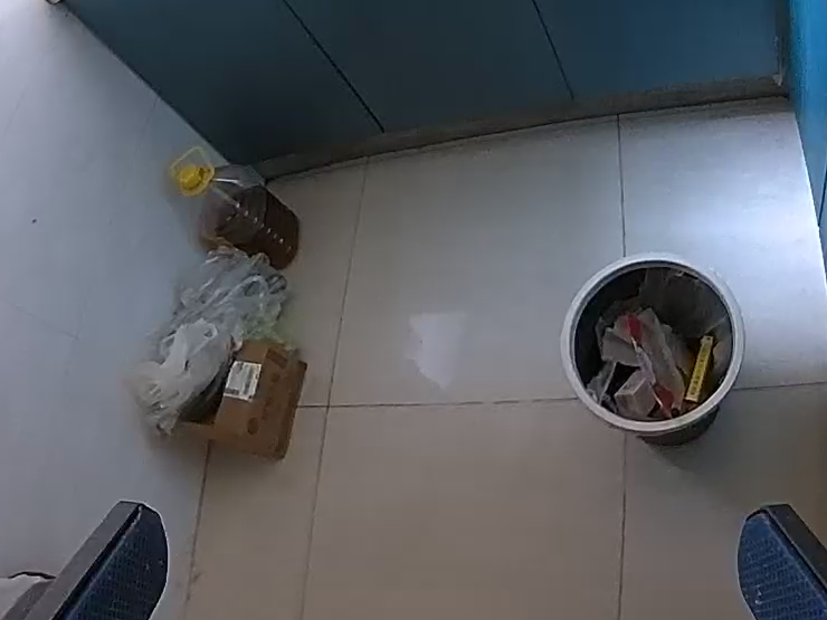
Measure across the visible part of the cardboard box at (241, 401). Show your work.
Actual size: about 20.2 cm
Endpoints: (229, 446), (259, 341)
Apparent size = sqrt((259 - 229)^2 + (446 - 341)^2) = 109 px
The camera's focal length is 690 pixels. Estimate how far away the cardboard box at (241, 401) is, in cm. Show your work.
Distance from the camera = focal length * actual size / apparent size = 690 * 20.2 / 109 = 127.9 cm
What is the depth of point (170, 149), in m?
1.330
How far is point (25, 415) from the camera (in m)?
0.971
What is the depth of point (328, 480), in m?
1.233
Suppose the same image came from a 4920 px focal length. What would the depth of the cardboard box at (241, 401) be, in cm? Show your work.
Distance from the camera = focal length * actual size / apparent size = 4920 * 20.2 / 109 = 911.8 cm
